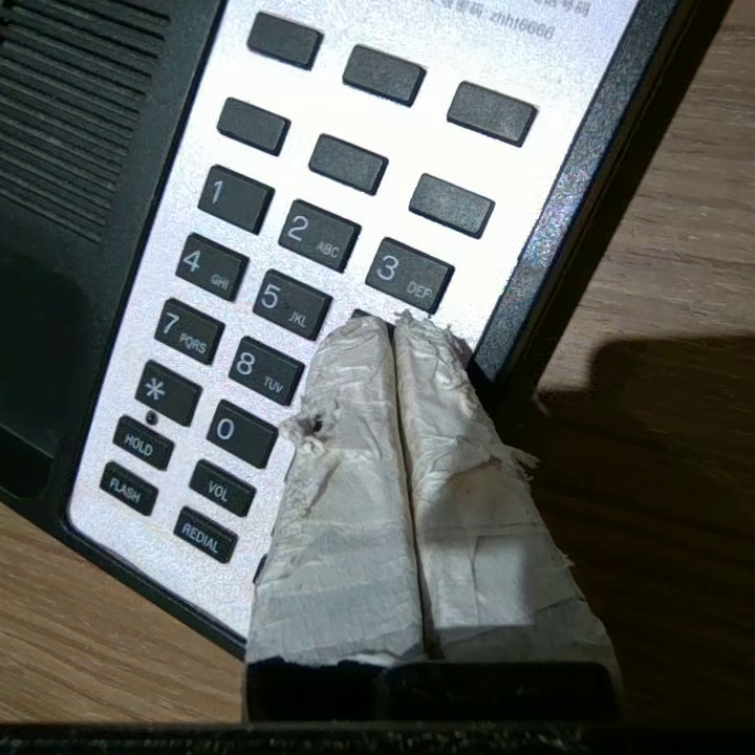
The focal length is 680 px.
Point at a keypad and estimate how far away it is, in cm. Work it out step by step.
Pixel: (316, 237)
Edge pixels: (287, 221), (350, 249)
Span in pixels = sqrt((350 - 287)^2 + (249 - 221)^2) = 69 px
Real span ≈ 1.4 cm
Distance = focal length * real span / span in pixels = 680 * 1.4 / 69 = 13.8 cm
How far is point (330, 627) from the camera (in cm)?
7.3
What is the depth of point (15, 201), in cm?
16.2
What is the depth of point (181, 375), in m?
0.149
